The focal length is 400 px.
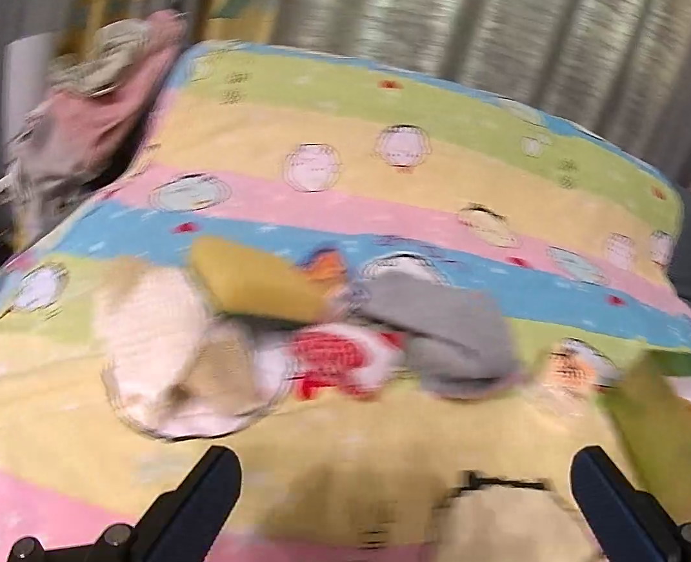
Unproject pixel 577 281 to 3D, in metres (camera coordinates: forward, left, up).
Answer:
(0.502, -0.330, 0.009)

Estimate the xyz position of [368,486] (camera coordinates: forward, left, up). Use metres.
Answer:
(0.216, -0.011, -0.123)

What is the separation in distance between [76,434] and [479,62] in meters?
1.091

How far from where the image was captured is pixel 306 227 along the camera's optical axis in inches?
18.69

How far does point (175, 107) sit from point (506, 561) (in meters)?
0.677

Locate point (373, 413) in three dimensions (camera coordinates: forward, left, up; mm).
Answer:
(265, -18, -92)

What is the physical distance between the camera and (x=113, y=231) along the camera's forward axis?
394 mm

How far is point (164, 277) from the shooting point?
25.6 cm

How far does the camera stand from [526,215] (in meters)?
0.614

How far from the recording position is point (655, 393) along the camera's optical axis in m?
0.233

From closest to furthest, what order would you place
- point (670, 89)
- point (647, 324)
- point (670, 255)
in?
point (647, 324) → point (670, 255) → point (670, 89)

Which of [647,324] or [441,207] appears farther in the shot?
[441,207]

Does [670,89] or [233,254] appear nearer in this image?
[233,254]

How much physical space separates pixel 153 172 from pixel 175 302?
37.3 cm

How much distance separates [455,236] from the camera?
529 millimetres

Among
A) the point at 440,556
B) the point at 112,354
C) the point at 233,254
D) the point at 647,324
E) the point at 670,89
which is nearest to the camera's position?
the point at 440,556

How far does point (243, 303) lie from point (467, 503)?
18.8cm

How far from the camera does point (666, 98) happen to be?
878mm

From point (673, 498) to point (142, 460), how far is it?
0.378 metres

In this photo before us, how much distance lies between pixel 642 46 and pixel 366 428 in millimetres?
1328

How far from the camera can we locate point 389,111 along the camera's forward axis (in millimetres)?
576

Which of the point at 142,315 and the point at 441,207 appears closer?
the point at 142,315

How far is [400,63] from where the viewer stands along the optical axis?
2.885 feet
